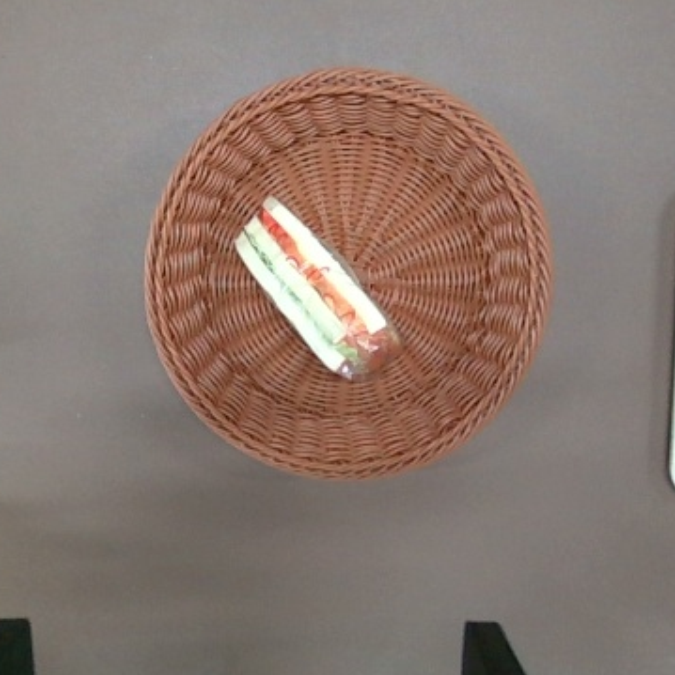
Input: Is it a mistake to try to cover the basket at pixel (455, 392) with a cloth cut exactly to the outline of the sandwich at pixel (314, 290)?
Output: yes
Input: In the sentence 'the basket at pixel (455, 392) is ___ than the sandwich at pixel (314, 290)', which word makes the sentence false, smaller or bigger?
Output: smaller
